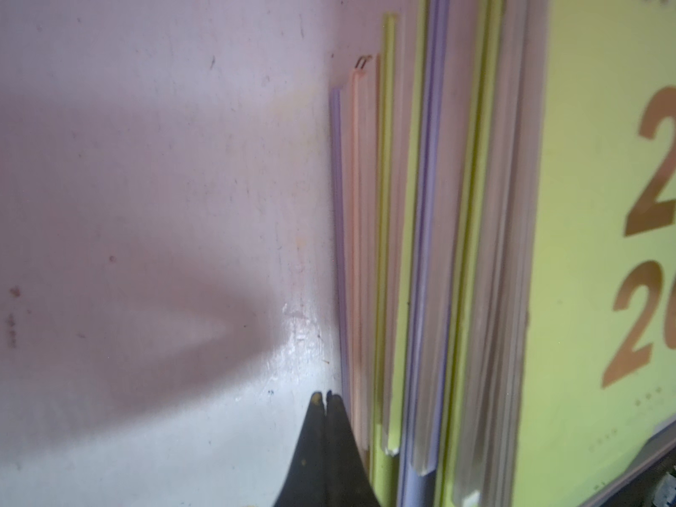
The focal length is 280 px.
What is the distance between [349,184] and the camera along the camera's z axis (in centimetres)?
10.3

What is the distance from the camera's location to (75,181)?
0.255ft

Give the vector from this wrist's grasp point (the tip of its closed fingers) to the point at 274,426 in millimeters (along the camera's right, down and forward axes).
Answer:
(-22, 21, 26)

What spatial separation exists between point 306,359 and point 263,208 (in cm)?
6.3

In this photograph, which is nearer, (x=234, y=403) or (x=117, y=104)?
(x=117, y=104)

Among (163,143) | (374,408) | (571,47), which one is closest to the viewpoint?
(571,47)

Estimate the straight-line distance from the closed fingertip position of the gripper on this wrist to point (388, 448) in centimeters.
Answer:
3.0

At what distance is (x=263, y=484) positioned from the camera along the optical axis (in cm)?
12.4

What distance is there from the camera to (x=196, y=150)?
0.294 ft

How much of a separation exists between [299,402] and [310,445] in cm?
5.7

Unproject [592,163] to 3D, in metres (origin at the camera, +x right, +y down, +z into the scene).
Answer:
(0.061, -0.020, 0.072)

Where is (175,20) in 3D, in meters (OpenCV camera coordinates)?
(-0.049, -0.065, 0.081)

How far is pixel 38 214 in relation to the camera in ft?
0.247

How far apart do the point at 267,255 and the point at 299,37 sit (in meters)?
0.073

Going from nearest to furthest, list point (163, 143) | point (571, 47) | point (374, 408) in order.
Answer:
point (571, 47) < point (163, 143) < point (374, 408)

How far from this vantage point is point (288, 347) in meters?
0.118

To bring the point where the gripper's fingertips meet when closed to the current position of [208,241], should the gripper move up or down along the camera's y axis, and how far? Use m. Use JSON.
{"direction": "up", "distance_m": 0.053}

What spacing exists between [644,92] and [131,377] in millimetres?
168

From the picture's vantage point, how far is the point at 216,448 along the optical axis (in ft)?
0.367

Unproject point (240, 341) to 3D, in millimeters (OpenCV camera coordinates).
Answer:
(-38, 32, 108)

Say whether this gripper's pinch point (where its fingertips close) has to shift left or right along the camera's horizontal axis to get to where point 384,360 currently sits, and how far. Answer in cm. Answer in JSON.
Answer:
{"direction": "right", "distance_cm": 2.2}

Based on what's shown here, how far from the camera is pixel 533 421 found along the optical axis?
0.080 metres

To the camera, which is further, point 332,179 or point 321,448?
point 332,179

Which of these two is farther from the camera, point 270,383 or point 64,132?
point 270,383

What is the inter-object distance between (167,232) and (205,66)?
0.051 metres

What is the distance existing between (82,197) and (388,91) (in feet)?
0.309

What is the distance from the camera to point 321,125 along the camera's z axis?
0.350 feet
